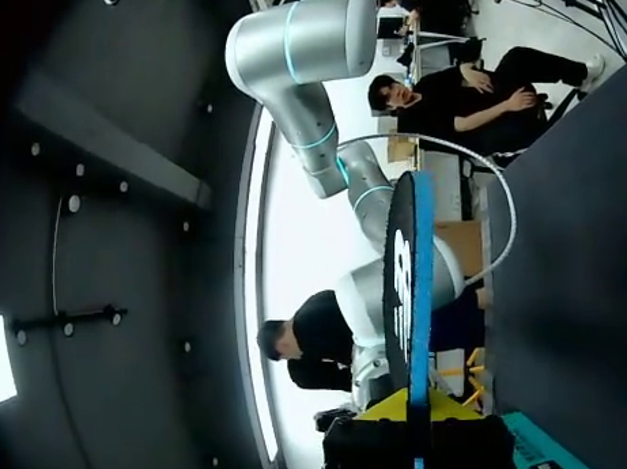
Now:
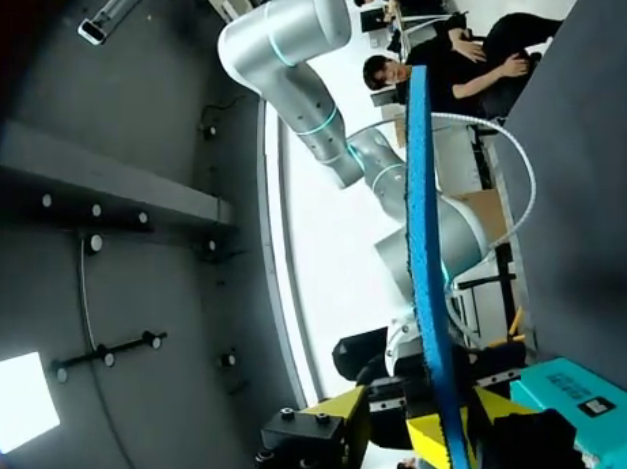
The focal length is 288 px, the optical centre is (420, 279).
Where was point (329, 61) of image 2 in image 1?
hidden
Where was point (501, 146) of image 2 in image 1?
[493, 192]
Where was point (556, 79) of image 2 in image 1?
[569, 146]
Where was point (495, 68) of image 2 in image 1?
[500, 103]
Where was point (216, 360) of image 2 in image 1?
[173, 346]
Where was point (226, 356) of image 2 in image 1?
[182, 343]
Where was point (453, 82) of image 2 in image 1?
[456, 114]
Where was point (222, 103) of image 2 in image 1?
[224, 82]
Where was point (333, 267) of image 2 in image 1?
[302, 271]
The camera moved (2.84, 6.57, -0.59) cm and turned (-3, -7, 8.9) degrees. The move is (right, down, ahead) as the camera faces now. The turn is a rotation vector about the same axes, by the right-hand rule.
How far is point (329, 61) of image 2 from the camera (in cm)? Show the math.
In image 1: hidden, so can't triangulate
Estimated depth ≈ 309.7 cm
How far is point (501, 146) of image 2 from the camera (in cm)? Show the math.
In image 1: (493, 192)
Lens distortion: too large to triangulate
Estimated depth ≈ 82.2 cm
